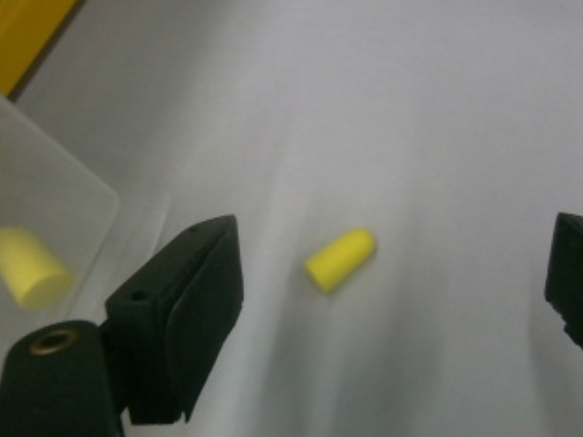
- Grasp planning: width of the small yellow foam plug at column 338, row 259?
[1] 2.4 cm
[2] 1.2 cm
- [2]
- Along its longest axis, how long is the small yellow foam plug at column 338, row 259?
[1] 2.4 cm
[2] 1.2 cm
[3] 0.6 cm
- [1]
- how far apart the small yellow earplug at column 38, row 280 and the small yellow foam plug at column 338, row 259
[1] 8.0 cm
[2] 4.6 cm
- [1]
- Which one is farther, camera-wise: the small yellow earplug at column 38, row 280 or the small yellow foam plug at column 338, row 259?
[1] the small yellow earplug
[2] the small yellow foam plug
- [2]
